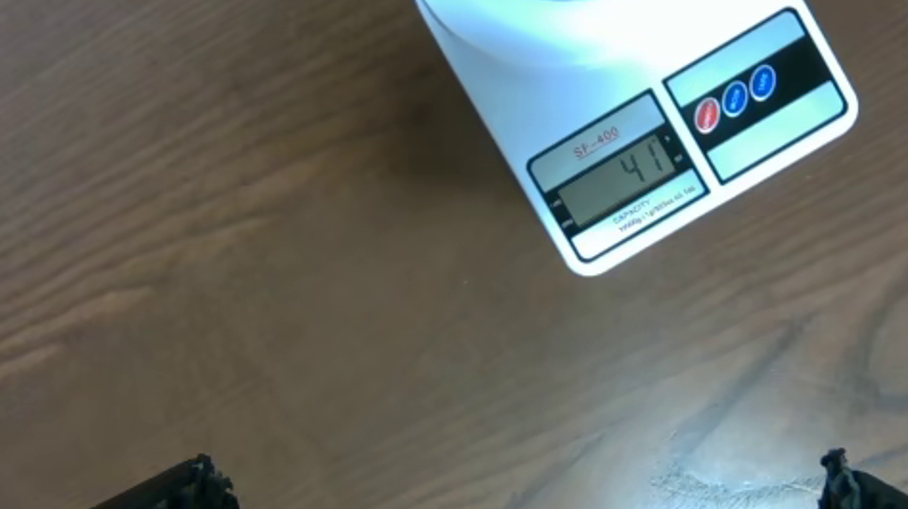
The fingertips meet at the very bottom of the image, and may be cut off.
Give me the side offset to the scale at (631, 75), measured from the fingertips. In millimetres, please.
It comes to 46 mm right.
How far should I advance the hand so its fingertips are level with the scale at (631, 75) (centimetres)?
About 22.5 cm along the axis.
